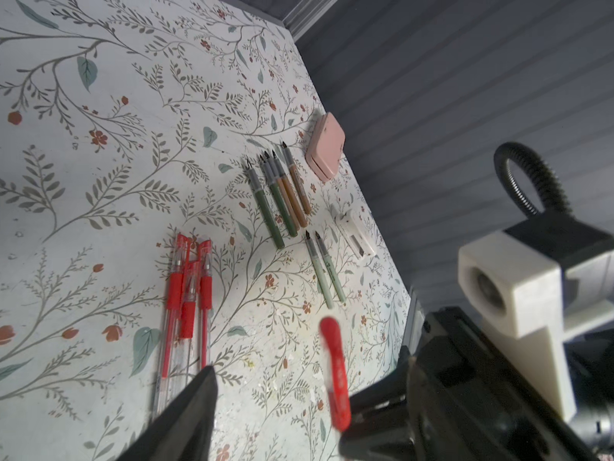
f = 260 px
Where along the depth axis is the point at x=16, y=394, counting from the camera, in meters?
Close to 0.151 m.
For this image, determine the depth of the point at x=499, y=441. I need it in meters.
Maybe 0.112 m.
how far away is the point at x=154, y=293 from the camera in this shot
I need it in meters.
Estimated at 0.223 m.
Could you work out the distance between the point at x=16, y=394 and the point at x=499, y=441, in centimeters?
~25.5 cm
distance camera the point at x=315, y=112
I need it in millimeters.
It's about 577 mm away.
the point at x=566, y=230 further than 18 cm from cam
Nope.
